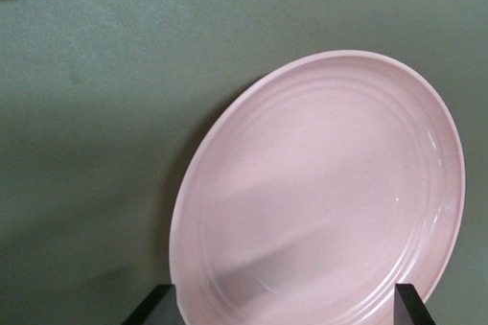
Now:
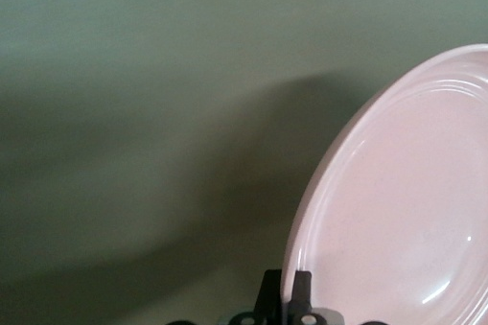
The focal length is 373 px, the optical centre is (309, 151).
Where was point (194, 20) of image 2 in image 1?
out of view
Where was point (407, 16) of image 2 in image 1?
out of view
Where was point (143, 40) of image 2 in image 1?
out of view
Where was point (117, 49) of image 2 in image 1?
out of view
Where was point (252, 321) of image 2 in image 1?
on the gripper
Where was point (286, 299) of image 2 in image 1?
on the gripper
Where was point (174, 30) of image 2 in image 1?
out of view
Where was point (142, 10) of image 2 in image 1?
out of view
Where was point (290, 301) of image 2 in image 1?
on the gripper
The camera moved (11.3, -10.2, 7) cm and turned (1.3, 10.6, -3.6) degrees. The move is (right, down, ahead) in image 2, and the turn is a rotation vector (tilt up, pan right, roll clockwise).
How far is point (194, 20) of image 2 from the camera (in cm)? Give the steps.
In image 1: out of view, so can't triangulate
Depth ≈ 18.7 cm
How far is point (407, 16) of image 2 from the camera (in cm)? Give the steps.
In image 1: out of view, so can't triangulate
Depth ≈ 28.8 cm
